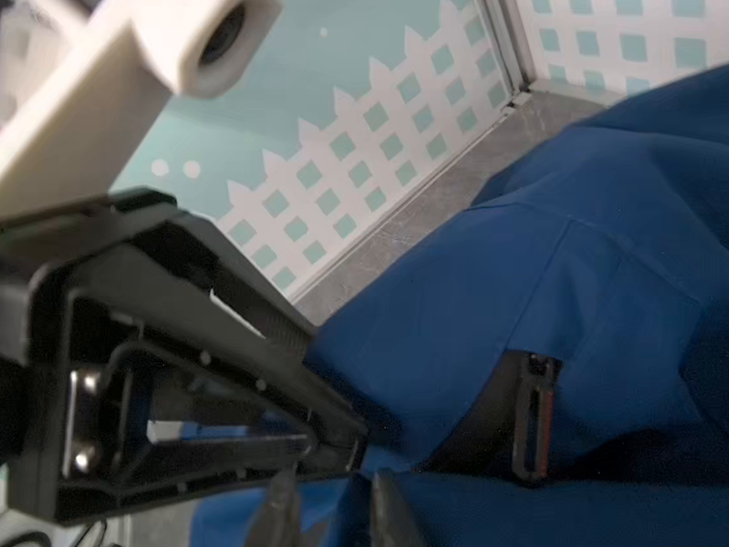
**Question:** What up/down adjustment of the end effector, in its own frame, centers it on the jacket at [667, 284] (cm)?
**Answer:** Up: 2.7 cm.

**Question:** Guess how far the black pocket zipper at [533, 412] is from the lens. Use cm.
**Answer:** ~12.4 cm.

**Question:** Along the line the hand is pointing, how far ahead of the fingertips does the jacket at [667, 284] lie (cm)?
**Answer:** ~4.4 cm.

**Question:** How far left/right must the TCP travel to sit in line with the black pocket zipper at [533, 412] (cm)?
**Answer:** Right: 5.5 cm.

